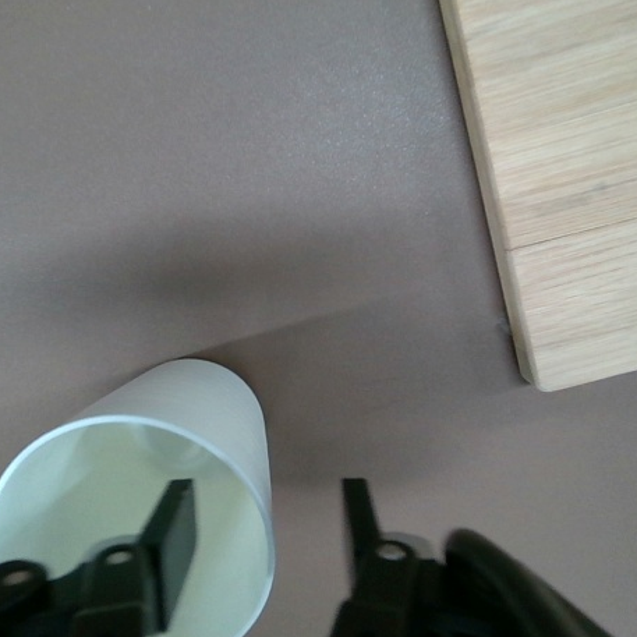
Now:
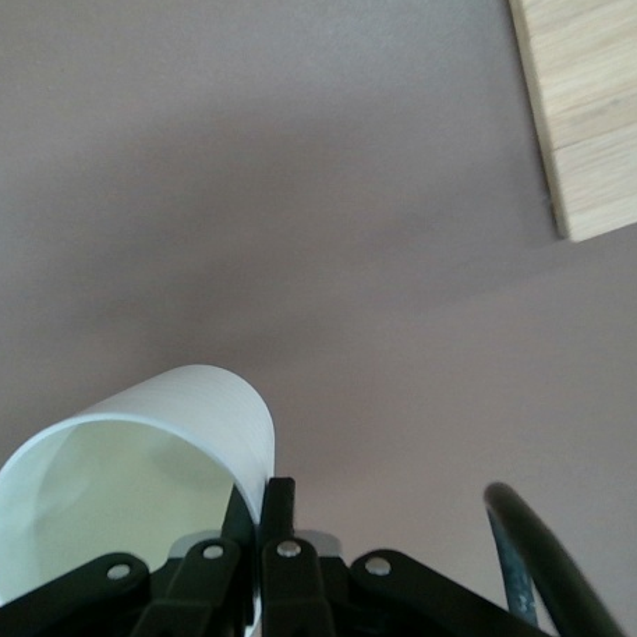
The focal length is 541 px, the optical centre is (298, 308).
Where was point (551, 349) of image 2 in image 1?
[509, 547]
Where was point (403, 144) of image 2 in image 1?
[290, 223]
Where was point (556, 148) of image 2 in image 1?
[515, 247]
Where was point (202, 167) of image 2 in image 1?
out of view
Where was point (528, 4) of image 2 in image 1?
[471, 36]
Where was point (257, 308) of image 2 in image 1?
hidden
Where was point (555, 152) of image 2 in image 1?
[513, 253]
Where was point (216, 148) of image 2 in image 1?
[16, 205]
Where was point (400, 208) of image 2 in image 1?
[284, 317]
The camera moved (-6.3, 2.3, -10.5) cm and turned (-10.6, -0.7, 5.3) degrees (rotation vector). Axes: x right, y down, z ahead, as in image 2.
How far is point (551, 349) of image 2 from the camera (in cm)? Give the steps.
Match in image 1: (509, 547)
Lens distortion: small
With the camera's turn undone = (509, 547) rotated by (10.6, 0.7, -5.3) degrees = (520, 417)
Parallax in y = 417 - 349 = 68 px
Pixels from centre = 417 - 308 = 109 px
Depth = (focal length × move down - pixels from centre × move ahead) / parallax = (541 × 2.3 - 109 × (-10.5)) / 68 = (1244.3 - (-1144.5)) / 68 = 2388.8 / 68 = 35.1 cm
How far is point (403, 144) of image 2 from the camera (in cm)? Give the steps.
Match in image 1: (290, 223)
Lens distortion: small
With the camera's turn undone = (290, 223) rotated by (10.6, 0.7, -5.3) degrees = (283, 117)
Parallax in x = 283 - 403 = -120 px
Pixels from centre = 283 - 298 = -15 px
Depth = (focal length × move right - pixels from centre × move ahead) / parallax = (541 × (-6.3) - (-15) × (-10.5)) / (-120) = (-3408.3 - 157.5) / (-120) = -3565.8 / (-120) = 29.7 cm
